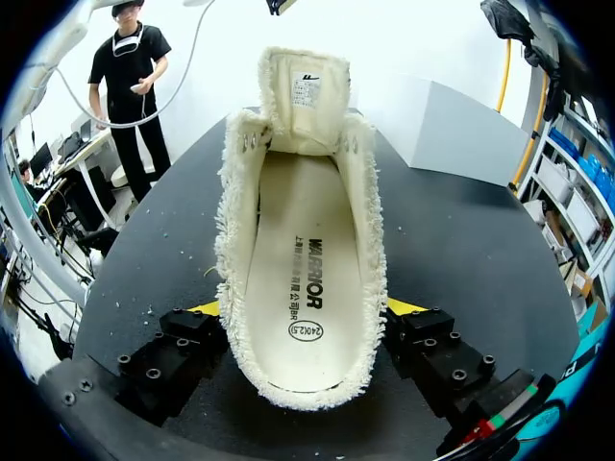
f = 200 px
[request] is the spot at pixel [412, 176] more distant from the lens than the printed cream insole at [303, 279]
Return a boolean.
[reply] True
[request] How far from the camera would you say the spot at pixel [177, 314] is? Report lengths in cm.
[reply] 6.9 cm.
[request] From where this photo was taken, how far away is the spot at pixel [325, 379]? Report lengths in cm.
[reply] 6.7 cm.
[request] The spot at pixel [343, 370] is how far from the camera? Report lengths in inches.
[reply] 2.8 in.
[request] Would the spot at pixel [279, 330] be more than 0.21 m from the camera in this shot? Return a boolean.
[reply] False
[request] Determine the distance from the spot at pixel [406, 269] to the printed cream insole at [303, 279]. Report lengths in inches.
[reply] 3.6 in.
